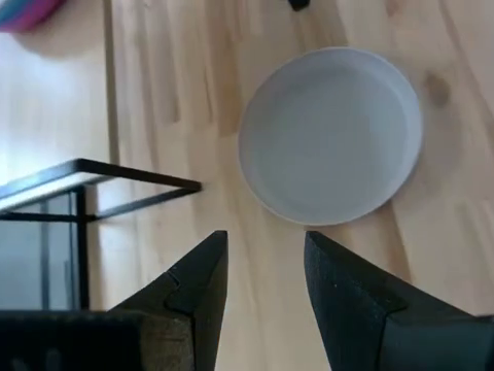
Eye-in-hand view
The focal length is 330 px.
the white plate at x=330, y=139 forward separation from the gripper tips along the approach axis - 25.4 cm.
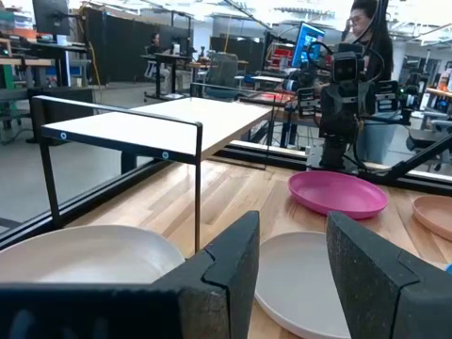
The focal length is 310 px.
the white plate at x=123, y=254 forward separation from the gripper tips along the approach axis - 22.0 cm.
